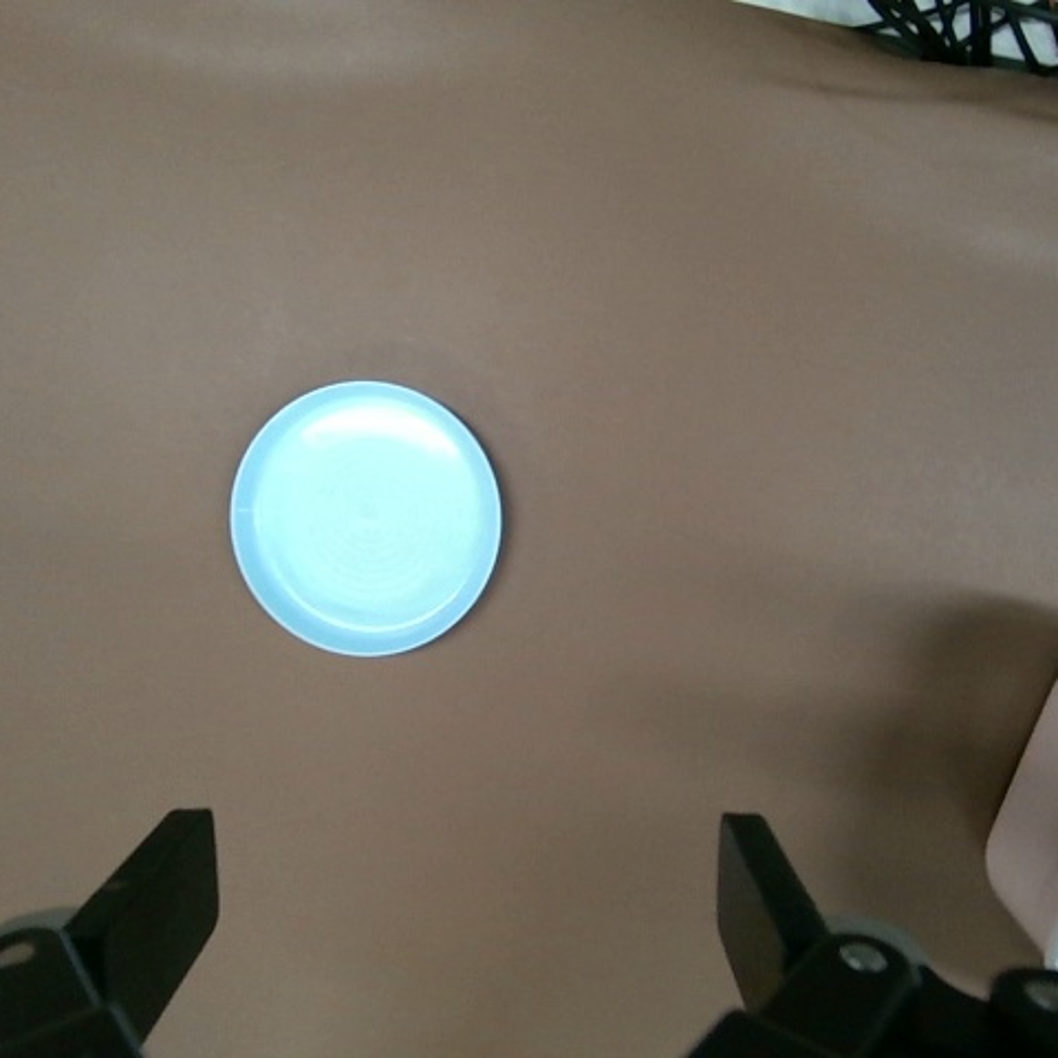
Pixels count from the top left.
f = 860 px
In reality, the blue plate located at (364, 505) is 7.2 inches wide.
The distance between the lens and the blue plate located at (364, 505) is 23.0 inches.
